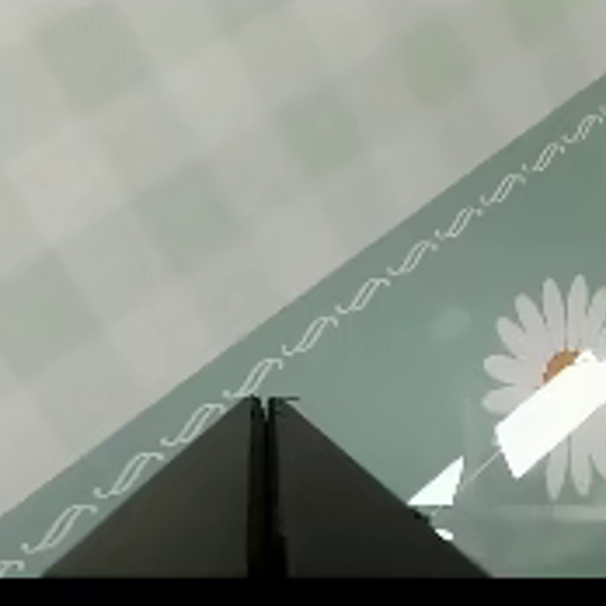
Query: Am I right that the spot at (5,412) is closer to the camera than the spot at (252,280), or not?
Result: yes
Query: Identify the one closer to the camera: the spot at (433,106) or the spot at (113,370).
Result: the spot at (113,370)
